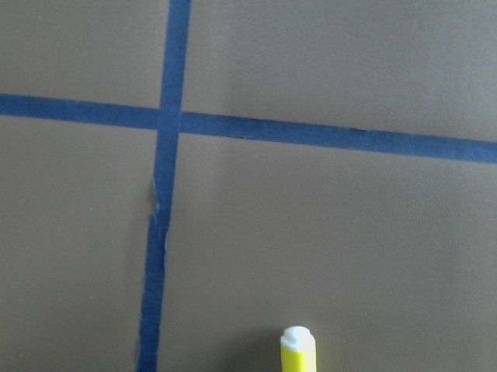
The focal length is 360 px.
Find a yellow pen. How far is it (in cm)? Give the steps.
Pixel: (297, 342)
Opposite edges: (280, 349), (315, 349)
Size in pixels = 315 - 280 = 35 px
Physical size ≈ 1.6 cm
Distance = focal length * physical size / size in pixels = 360 * 1.6 / 35 = 16.5 cm
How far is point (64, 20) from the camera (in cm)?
16.8
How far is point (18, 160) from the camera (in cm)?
17.1
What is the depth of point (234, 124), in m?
0.170
